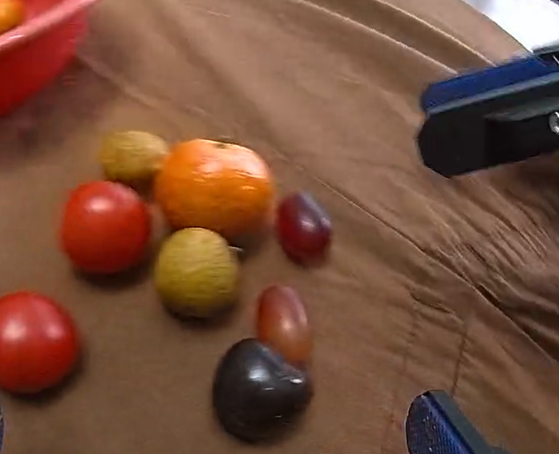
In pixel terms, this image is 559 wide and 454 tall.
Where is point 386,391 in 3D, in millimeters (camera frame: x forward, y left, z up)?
(154, -36, -53)

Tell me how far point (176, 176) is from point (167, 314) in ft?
0.15

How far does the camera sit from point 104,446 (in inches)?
5.16

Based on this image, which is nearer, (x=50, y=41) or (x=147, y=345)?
(x=147, y=345)

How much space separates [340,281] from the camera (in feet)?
0.59

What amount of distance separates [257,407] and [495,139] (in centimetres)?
9.8

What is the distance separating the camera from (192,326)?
16.1cm

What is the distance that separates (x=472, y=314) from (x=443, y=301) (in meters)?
0.01

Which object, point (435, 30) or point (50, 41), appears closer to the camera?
point (50, 41)

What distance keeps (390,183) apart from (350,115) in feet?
0.16

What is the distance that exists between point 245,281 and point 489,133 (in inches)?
3.81

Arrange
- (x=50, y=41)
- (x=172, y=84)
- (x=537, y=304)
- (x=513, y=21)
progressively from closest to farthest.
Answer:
(x=537, y=304) → (x=50, y=41) → (x=172, y=84) → (x=513, y=21)

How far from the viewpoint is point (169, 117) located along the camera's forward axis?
0.754ft

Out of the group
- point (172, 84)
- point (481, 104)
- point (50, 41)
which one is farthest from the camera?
point (172, 84)

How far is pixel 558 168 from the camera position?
9.31 inches

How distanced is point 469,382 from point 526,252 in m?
0.07

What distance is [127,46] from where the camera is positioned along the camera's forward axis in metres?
0.27

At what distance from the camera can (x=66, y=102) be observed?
0.761 feet

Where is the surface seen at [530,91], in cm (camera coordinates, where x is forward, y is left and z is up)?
(11.5, -6.7, 3.6)

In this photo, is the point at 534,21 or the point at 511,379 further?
the point at 534,21

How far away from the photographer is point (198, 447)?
0.443 feet

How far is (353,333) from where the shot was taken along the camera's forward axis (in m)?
0.17

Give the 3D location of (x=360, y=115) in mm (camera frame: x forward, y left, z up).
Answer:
(247, -42, 57)
